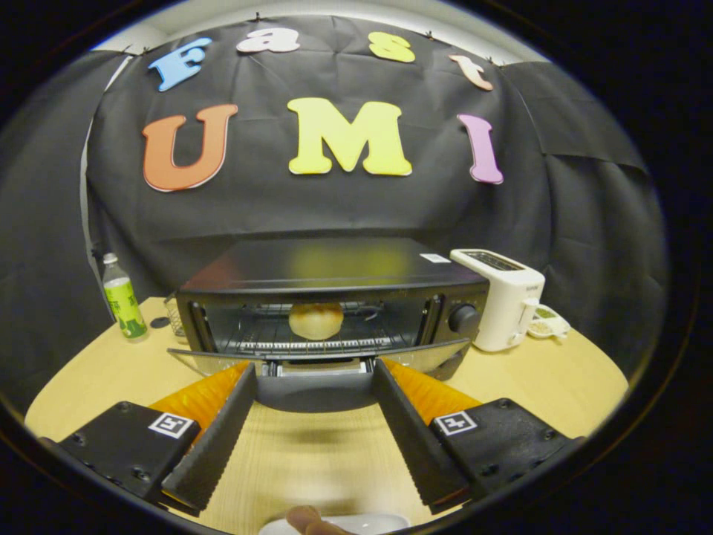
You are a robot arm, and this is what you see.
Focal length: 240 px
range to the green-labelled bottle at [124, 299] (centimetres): 28.3
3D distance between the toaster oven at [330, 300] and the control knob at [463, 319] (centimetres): 14.1
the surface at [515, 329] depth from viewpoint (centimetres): 35.0
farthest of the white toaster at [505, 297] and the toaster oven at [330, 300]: white toaster
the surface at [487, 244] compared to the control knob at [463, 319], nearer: control knob at [463, 319]
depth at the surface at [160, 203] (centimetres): 48.4
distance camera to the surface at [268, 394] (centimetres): 12.7
